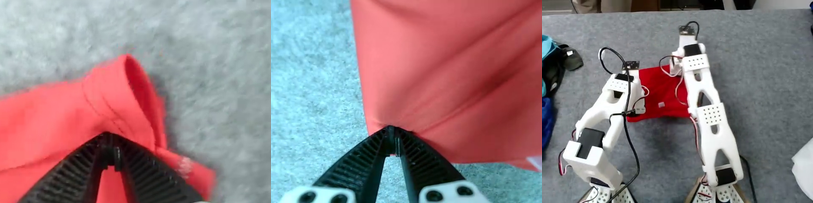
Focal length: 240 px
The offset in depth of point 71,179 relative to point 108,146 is -2.6 centimeters.
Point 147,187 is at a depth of 9.5 centimeters.
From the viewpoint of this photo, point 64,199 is 8.6 centimeters away.
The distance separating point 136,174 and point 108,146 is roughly 2.6 centimeters.
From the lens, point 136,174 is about 10.2 centimeters away.
